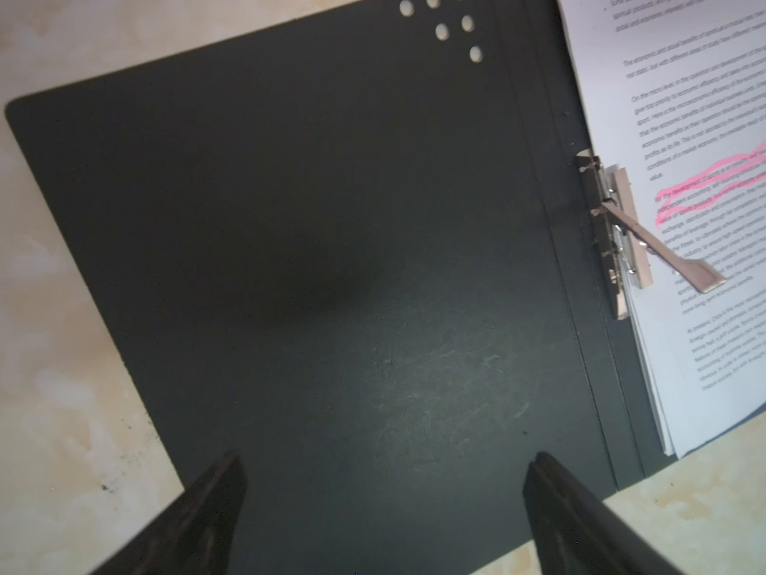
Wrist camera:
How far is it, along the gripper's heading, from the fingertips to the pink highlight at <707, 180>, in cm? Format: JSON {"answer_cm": 14.6}
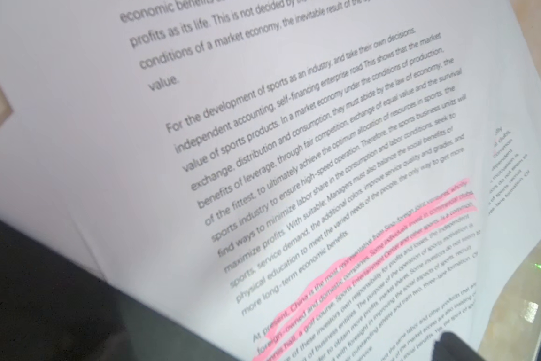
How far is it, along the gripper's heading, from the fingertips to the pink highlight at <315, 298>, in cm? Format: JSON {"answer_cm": 4.0}
